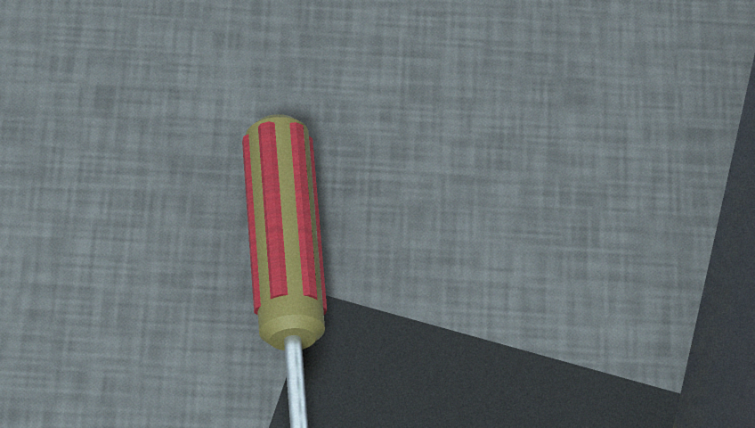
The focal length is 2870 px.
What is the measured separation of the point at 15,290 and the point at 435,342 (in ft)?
0.436

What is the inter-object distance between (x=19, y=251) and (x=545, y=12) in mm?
196

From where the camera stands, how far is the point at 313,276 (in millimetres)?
885

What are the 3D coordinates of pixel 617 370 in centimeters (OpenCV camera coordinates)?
(7.5, 4.9, 89.6)

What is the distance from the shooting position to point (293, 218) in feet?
2.933

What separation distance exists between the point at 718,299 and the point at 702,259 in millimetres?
403

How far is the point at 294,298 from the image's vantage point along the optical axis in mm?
879

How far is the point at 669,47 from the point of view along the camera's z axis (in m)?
0.962

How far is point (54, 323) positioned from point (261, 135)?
8.8 cm

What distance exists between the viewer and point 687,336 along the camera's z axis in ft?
2.965

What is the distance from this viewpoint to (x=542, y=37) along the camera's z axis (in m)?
0.961

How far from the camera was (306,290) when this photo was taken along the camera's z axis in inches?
34.69

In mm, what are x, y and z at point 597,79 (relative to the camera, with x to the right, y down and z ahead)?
(73, -45, 953)

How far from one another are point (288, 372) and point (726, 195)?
0.378 meters

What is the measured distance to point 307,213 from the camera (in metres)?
0.897

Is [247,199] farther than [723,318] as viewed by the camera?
Yes

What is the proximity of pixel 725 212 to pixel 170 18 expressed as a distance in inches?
18.45

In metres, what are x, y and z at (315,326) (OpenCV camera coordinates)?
(-0.019, 0.035, 0.880)

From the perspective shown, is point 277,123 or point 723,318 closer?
point 723,318

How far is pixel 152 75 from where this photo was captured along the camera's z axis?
0.945 metres

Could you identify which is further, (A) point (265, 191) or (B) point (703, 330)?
(A) point (265, 191)
